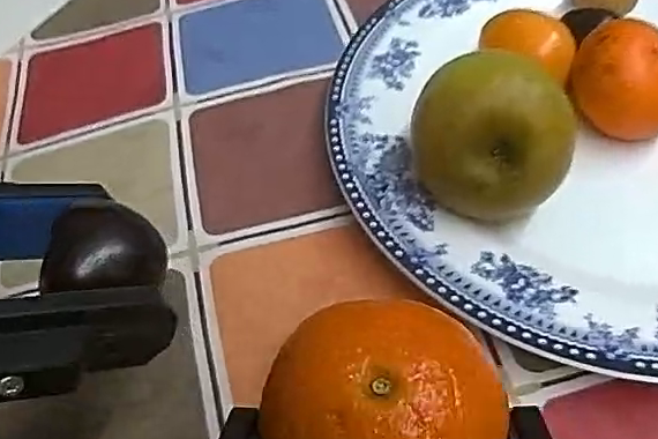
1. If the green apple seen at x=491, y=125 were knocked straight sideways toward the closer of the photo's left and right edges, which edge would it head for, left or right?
right
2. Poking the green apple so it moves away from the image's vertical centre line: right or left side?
left
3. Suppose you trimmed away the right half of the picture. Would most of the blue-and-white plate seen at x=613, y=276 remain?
no
